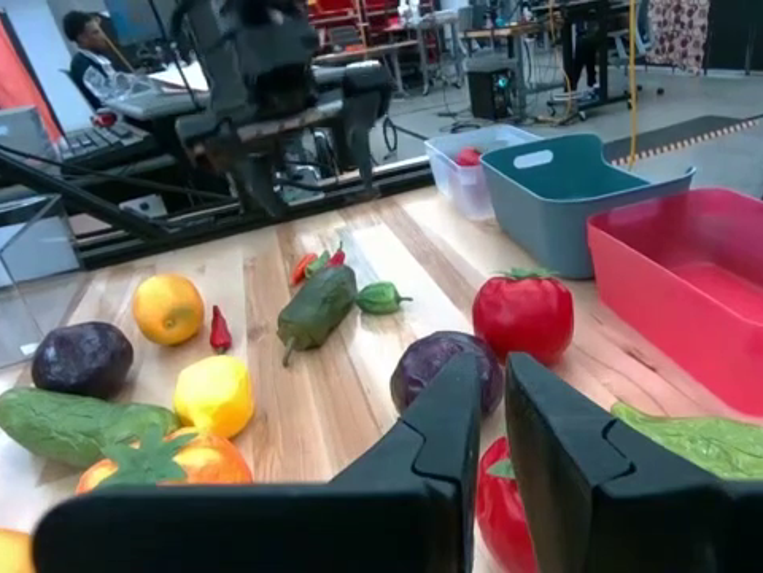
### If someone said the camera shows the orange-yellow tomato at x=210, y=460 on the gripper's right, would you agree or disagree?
disagree

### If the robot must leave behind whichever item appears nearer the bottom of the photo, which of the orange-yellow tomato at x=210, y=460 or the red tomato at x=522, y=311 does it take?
the red tomato

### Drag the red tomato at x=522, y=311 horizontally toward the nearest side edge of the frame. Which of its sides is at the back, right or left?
left

